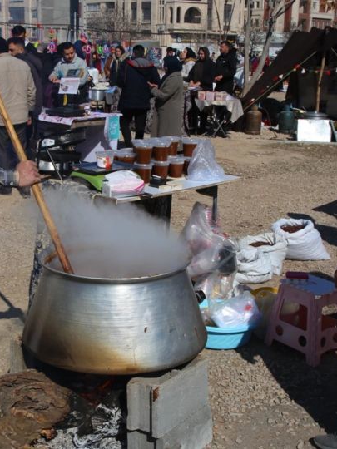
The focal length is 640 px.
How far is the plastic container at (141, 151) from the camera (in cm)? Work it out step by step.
Edges: (142, 139), (142, 163)
Real size ≈ 19.6 cm
Size in the image = 163 - 139 = 24 px
Depth = focal length * real size / size in the image = 640 * 19.6 / 24 = 522.7 cm
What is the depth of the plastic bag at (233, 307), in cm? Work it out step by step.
Edges: (210, 319), (257, 305)
Real size ≈ 33.3 cm
Size in the image = sqrt((257 - 210)^2 + (319 - 305)^2) = 49 px
Depth = focal length * real size / size in the image = 640 * 33.3 / 49 = 434.9 cm
